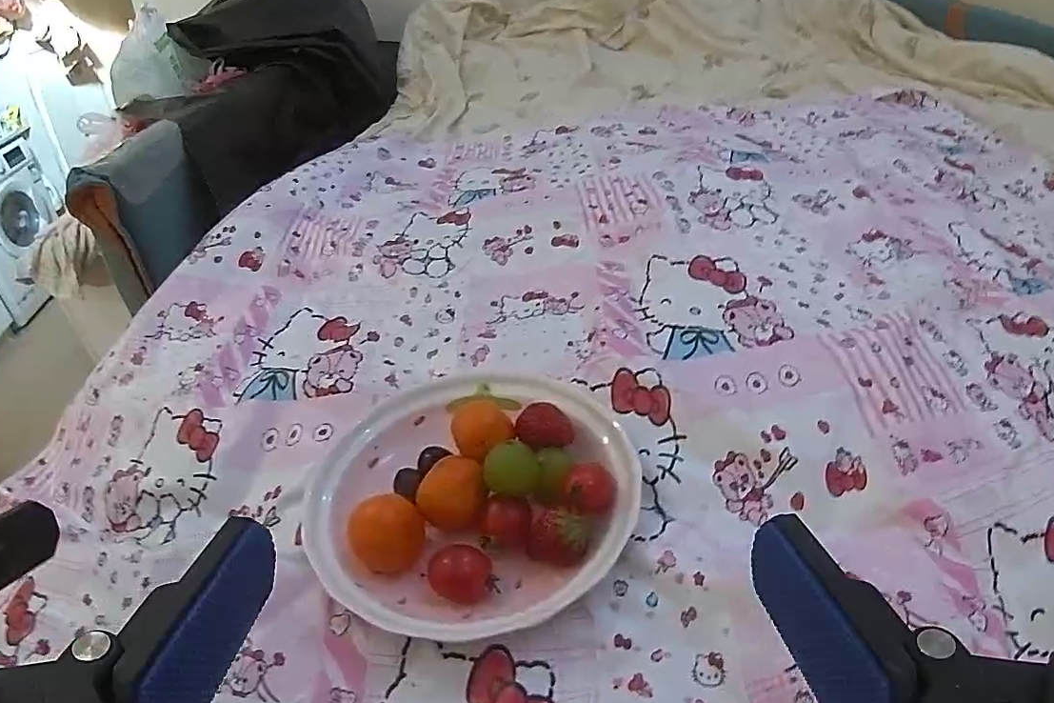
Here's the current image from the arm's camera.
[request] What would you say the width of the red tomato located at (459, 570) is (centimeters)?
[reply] About 3.3 cm
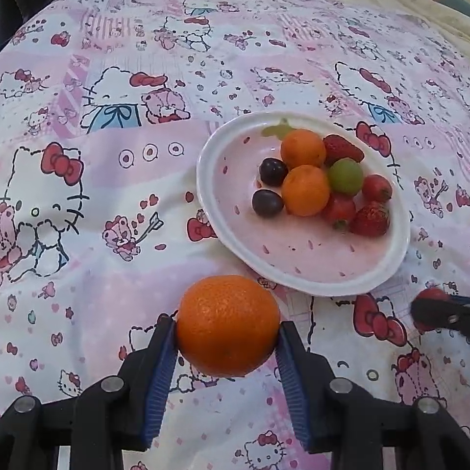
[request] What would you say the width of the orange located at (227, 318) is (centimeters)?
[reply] About 4.0 cm
